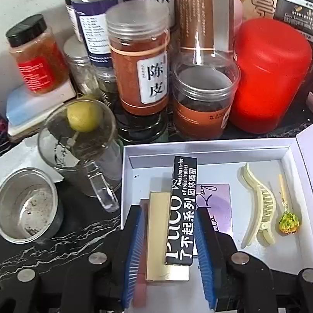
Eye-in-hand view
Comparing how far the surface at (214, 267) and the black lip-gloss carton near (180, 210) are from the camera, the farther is the black lip-gloss carton near (180, 210).
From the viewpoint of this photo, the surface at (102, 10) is 20.0 cm away.
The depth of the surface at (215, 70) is 24.0 cm.
